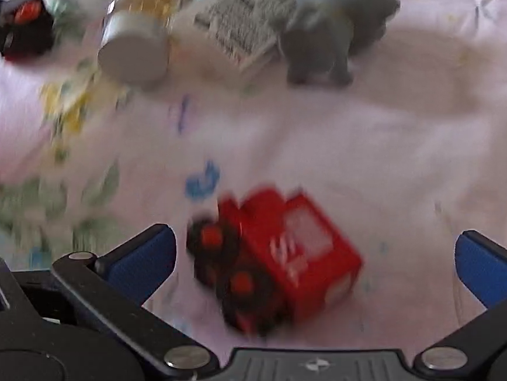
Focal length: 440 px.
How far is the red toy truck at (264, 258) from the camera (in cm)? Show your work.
Actual size ≈ 4.2 cm
Edges: (216, 292), (326, 217)
Size in pixels = √((326 - 216)² + (292 - 217)²) = 133 px
Distance = focal length × actual size / size in pixels = 440 × 4.2 / 133 = 13.9 cm
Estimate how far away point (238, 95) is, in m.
0.23
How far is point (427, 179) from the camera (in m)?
0.20
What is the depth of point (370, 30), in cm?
22.6
